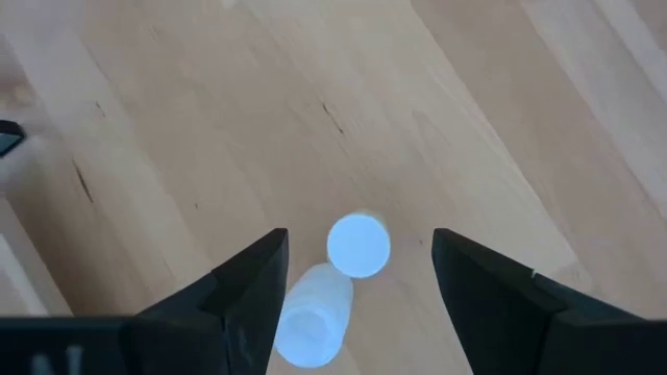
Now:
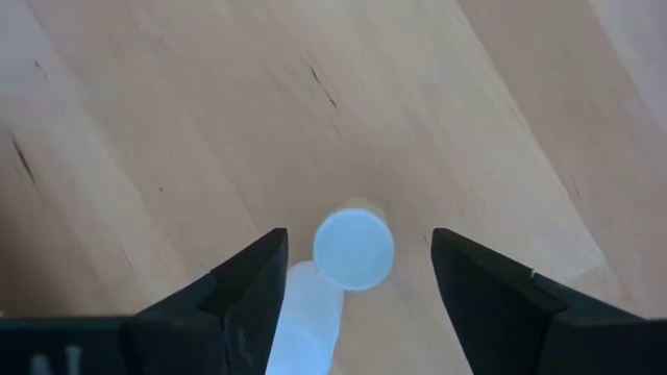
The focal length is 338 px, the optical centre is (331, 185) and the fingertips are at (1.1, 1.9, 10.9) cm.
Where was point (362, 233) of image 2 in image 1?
[364, 232]
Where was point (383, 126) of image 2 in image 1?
[382, 149]
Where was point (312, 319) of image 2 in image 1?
[324, 305]
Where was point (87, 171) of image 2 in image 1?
[135, 192]
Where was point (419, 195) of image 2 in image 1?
[413, 203]
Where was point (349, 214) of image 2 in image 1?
[353, 218]
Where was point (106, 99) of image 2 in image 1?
[154, 132]
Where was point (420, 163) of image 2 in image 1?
[413, 176]
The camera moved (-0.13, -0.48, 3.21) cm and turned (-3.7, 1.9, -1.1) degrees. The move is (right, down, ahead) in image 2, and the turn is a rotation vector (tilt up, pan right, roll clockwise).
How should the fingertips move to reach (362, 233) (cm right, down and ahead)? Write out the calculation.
Match in image 1: (364, 232)
Lens distortion: small
Without the rotation = (364, 232) rotated by (3.7, -1.9, 1.1) degrees = (352, 210)
Parallax in y = 210 − 233 = -23 px
Pixels from centre = 210 − 185 = 25 px
Depth = (focal length × move down − pixels from centre × move ahead) ÷ parallax = (338 × (-0.48) − 25 × 3.21) ÷ (-23) = (-162.24 − 80.25) ÷ (-23) = -242.49 ÷ (-23) = 10.5 cm
Right of the camera = (x − centre x) × depth ÷ focal length = (362 − 331) × 10.5 ÷ 338 = 1.0 cm
Down from the camera = (y − centre y) × depth ÷ focal length = (233 − 185) × 10.5 ÷ 338 = 1.5 cm
Offset = (right, down, depth) − fingertips = (1.0, 1.5, 10.5) − (1.1, 1.9, 10.9) = (-0.1, -0.4, -0.4) cm
Would the fingertips close on that exact spot? yes
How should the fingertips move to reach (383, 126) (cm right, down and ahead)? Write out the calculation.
Match in image 1: (382, 149)
Lens distortion: small
Without the rotation = (382, 149) rotated by (3.7, -1.9, 1.1) degrees = (372, 128)
Parallax in x = 372 − 383 = -11 px
Pixels from centre = 372 − 331 = 41 px
Depth = (focal length × move right − pixels from centre × move ahead) ÷ parallax = (338 × (-0.13) − 41 × 3.21) ÷ (-11) = (-43.94 − 131.61) ÷ (-11) = -175.55 ÷ (-11) = 16.0 cm
Right of the camera = (x − centre x) × depth ÷ focal length = (383 − 331) × 16.0 ÷ 338 = 2.5 cm
Down from the camera = (y − centre y) × depth ÷ focal length = (126 − 185) × 16.0 ÷ 338 = -2.8 cm
Offset = (right, down, depth) − fingertips = (2.5, -2.8, 16.0) − (1.1, 1.9, 10.9) = (1.4, -4.7, 5.1) cm
Would the fingertips close on that exact spot? no
